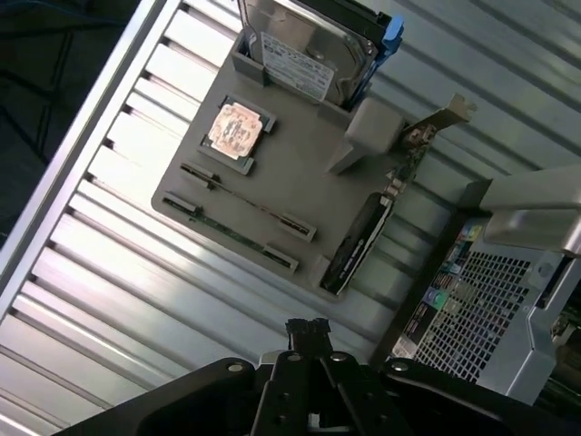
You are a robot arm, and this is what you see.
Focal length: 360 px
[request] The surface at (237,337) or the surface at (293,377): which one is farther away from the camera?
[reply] The surface at (237,337)
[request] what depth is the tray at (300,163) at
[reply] 0.357 m
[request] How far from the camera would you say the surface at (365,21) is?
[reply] 0.211 m
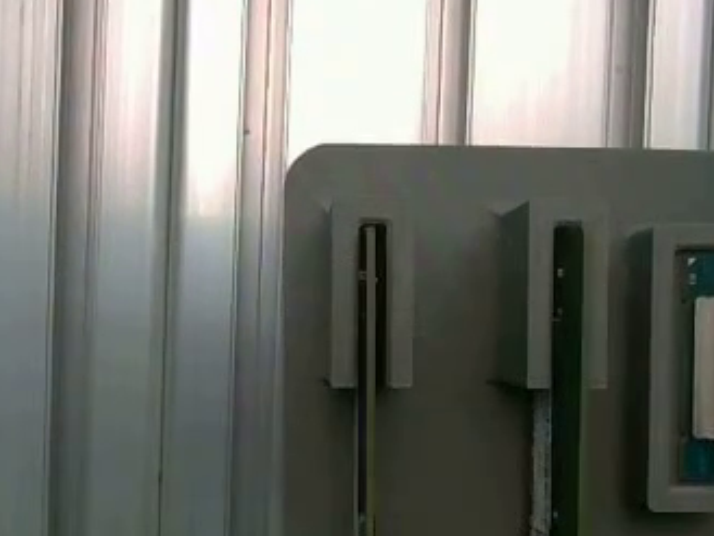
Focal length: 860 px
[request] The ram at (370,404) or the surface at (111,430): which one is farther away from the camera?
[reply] The surface at (111,430)
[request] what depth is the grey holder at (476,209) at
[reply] 0.182 m
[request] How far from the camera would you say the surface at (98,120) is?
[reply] 0.187 m
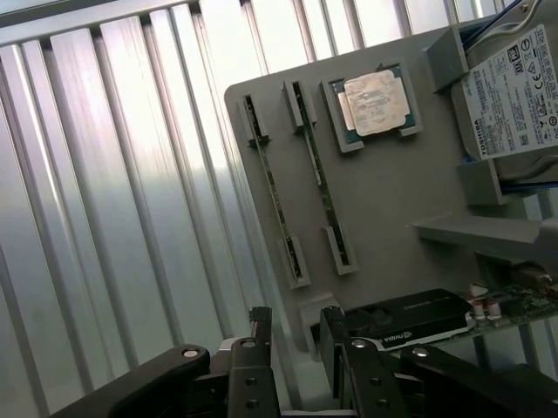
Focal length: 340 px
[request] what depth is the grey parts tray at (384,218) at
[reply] 0.266 m
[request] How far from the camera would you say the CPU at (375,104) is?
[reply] 0.252 m
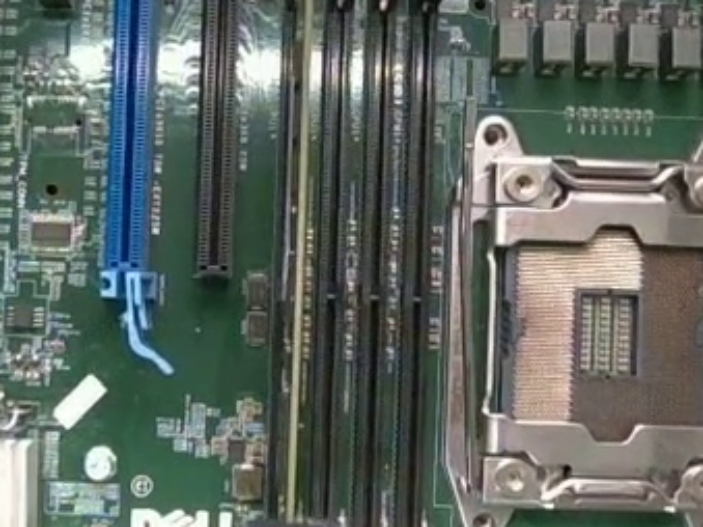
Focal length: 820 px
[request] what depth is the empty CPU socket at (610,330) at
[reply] 0.205 m
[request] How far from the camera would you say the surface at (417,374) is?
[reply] 0.198 m
